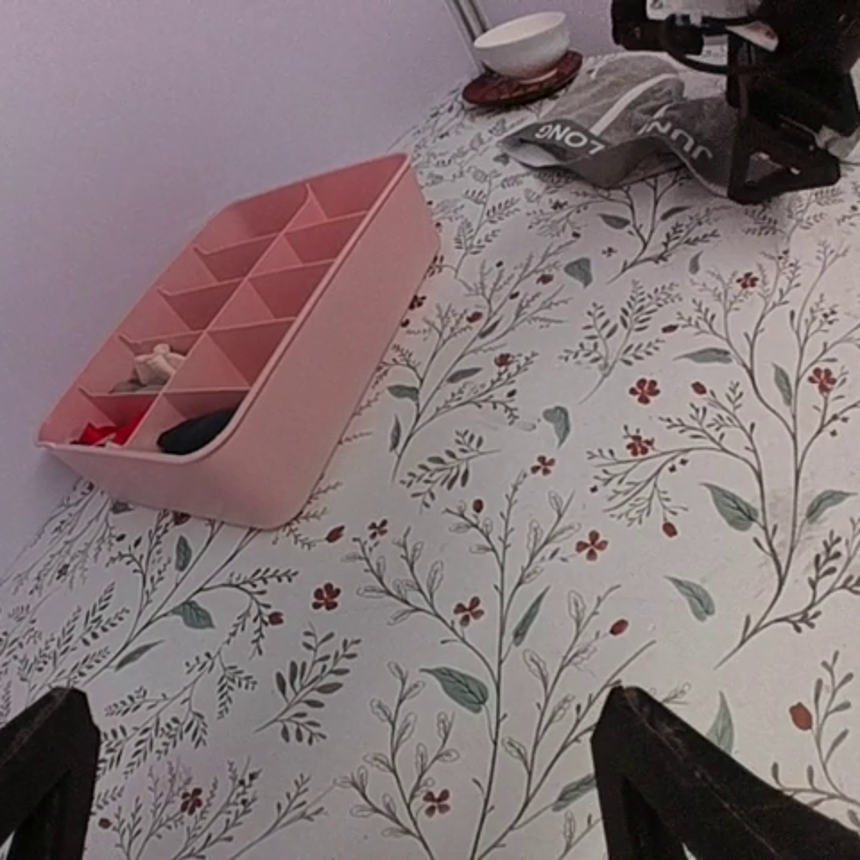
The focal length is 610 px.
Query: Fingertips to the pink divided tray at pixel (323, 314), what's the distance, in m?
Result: 0.289
